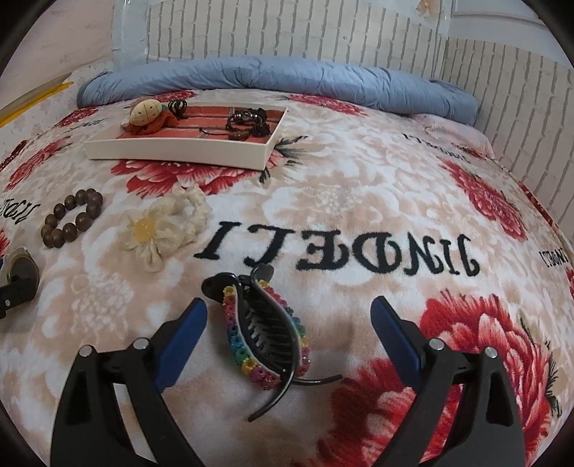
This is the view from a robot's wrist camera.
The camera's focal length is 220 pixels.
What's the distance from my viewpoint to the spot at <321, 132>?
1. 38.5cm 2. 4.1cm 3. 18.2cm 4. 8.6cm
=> 1
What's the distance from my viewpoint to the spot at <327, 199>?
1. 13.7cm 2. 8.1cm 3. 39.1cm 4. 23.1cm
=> 4
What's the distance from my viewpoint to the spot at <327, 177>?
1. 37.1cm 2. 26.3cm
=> 2
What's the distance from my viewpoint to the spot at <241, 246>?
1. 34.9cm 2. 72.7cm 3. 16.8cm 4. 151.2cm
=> 3
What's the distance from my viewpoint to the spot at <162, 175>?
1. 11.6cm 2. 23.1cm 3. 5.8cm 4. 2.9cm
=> 2
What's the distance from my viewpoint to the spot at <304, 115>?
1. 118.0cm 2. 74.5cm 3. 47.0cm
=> 3
